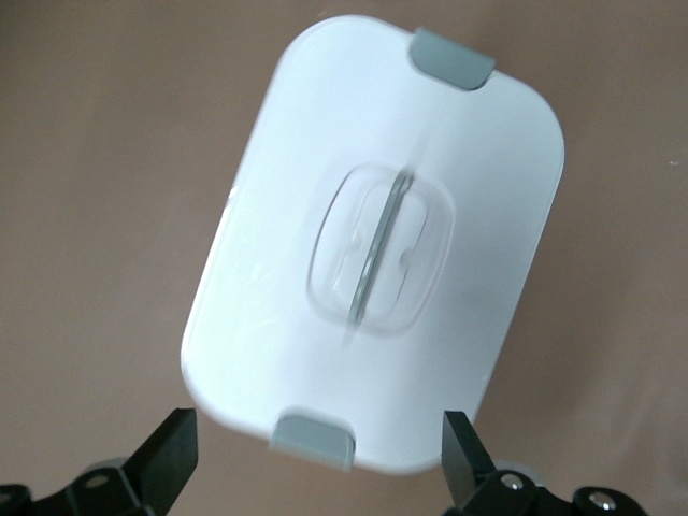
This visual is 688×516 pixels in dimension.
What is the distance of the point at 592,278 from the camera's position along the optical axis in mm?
494

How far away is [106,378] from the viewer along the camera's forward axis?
443 millimetres

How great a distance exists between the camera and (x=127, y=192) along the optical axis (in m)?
0.434

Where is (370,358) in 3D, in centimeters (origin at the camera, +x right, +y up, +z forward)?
(1.8, -7.4, 32.0)

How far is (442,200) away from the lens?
318 mm

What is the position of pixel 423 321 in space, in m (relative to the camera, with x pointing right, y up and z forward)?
(0.058, -0.046, 0.322)

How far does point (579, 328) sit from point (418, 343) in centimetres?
28.4

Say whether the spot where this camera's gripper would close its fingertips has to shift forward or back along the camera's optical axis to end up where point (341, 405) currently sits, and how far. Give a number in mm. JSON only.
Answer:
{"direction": "forward", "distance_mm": 156}

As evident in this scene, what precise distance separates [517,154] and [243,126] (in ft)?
0.909

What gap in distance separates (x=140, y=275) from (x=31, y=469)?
236mm

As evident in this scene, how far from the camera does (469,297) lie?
0.324 m

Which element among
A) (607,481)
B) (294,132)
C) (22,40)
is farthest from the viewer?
(607,481)

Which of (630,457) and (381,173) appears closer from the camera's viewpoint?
(381,173)

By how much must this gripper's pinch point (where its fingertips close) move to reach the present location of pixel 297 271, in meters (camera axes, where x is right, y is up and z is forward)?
(-0.027, 0.056, 0.146)

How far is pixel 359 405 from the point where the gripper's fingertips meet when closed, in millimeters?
165

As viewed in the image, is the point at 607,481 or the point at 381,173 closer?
the point at 381,173

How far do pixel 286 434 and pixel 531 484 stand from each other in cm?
24.3

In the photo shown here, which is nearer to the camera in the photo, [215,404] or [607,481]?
[215,404]

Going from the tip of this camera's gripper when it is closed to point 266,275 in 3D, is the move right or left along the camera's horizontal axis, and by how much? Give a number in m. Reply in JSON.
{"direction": "left", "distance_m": 0.050}

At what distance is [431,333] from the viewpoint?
323 mm

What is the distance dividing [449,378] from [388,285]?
0.293ft

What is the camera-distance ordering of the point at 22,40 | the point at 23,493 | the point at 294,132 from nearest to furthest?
the point at 23,493 → the point at 294,132 → the point at 22,40

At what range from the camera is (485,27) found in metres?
0.462

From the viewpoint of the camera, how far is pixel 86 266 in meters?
0.434

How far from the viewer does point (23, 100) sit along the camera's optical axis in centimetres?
41.9

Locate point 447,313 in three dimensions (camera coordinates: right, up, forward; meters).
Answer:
(0.078, -0.039, 0.324)

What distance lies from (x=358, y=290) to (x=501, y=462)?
0.329 m
